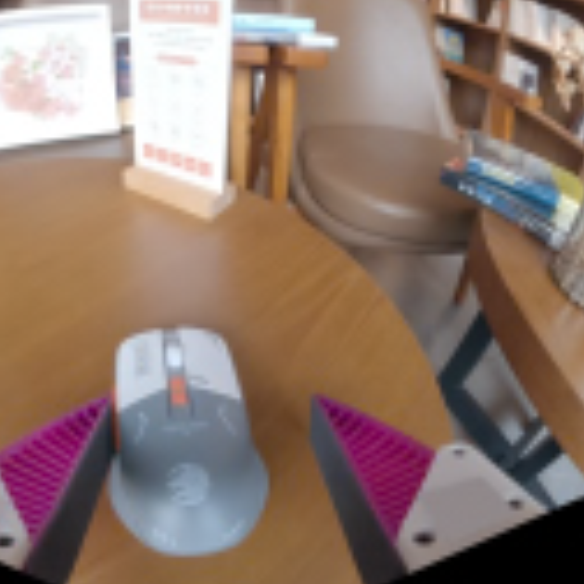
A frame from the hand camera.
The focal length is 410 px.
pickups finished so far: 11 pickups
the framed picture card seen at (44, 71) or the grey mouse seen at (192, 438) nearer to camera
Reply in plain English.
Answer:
The grey mouse.
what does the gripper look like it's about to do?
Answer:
pick up the computer mouse
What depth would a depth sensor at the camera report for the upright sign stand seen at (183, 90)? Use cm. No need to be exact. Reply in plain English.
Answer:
Approximately 29 cm.
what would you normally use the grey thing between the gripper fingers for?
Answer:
moving a computer cursor and clicking
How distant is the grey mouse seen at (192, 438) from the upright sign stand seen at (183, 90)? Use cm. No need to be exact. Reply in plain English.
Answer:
Looks like 27 cm.
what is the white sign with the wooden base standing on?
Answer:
the sign is standing on the wooden table.
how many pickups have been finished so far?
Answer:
11 pickups have been finished so far.
